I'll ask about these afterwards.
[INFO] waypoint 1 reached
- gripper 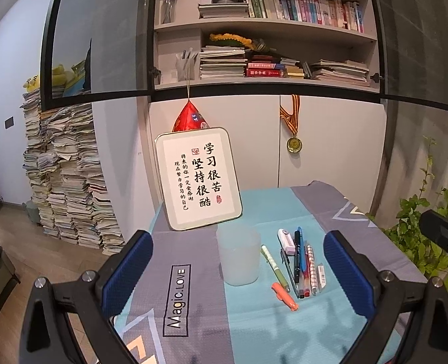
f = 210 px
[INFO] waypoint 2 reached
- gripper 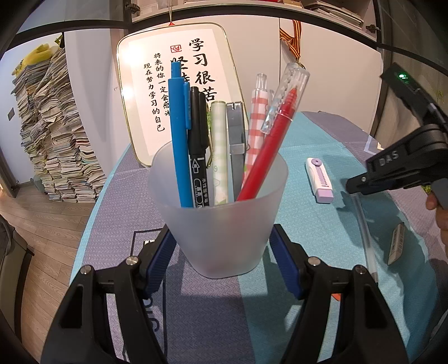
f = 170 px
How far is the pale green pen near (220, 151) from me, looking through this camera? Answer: 10.5 cm
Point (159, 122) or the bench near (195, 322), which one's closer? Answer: the bench near (195, 322)
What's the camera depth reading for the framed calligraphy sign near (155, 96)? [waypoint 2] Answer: 22.2 cm
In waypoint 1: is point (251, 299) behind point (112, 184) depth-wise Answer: no
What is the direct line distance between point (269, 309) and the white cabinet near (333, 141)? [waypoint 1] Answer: 73.0 cm
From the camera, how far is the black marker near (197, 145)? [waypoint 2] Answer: 10.1 cm
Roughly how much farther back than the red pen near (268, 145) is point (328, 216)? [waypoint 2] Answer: 8.1 cm
